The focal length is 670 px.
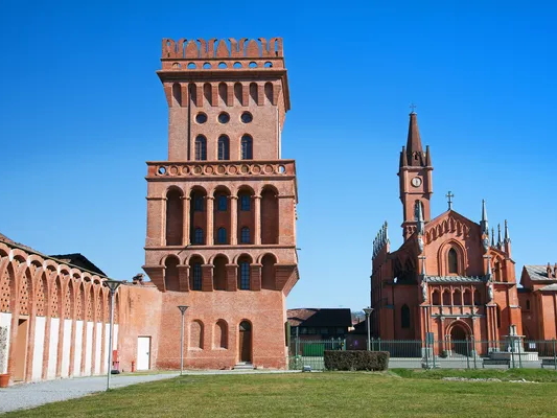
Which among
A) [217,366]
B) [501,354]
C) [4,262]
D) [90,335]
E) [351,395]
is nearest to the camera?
[351,395]

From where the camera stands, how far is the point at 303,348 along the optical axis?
67.2 metres

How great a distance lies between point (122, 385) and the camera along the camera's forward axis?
91.2ft

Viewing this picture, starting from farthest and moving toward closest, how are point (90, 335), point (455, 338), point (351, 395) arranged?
point (455, 338) > point (90, 335) > point (351, 395)

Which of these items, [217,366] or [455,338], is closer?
[217,366]

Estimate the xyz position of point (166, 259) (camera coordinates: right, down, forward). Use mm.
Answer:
(-7308, 3312, 43994)

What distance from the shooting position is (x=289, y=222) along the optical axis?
44.0m

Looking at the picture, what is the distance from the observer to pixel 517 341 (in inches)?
2620

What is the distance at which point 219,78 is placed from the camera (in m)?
47.1

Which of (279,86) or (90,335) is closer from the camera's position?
(90,335)

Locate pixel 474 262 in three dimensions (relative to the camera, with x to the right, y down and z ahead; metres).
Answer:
(21.87, 5.99, 74.28)

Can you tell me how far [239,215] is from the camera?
149ft

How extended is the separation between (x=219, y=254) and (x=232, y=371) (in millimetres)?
7569

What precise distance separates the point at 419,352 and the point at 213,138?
36779 millimetres

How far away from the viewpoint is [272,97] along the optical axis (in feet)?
155

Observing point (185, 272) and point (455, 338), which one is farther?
point (455, 338)

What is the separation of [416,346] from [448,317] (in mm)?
4713

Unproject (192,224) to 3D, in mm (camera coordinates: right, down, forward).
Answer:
(-5808, 1026, 45591)

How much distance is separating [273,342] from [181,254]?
8211 millimetres

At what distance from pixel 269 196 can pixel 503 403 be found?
27478mm

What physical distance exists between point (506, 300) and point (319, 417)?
62.9 m

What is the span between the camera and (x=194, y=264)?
4462 cm

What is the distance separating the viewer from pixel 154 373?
38992mm
